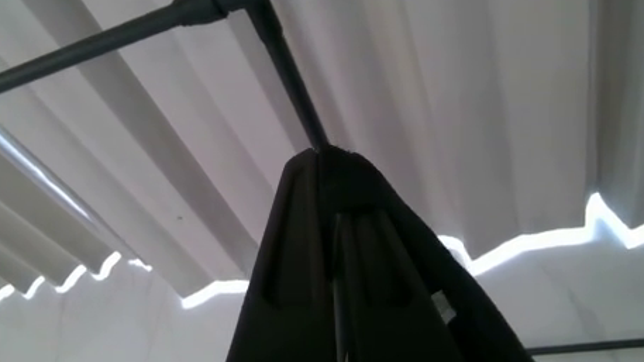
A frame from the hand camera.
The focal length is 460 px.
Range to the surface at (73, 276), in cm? 177.4 cm
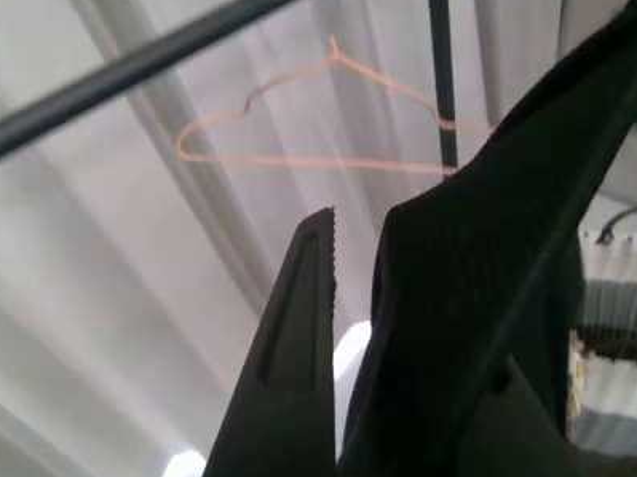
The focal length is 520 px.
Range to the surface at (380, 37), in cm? 107.5 cm
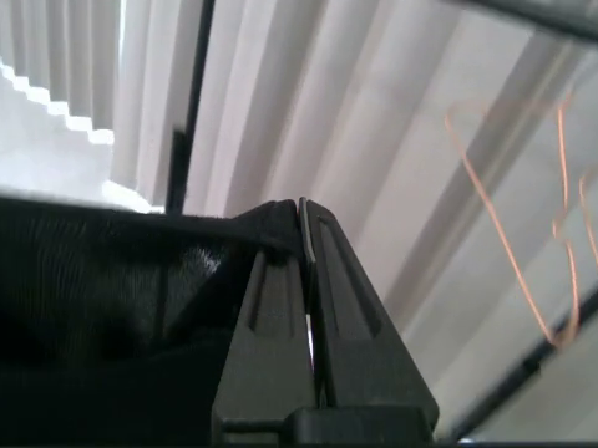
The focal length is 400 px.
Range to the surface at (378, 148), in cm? 105.5 cm
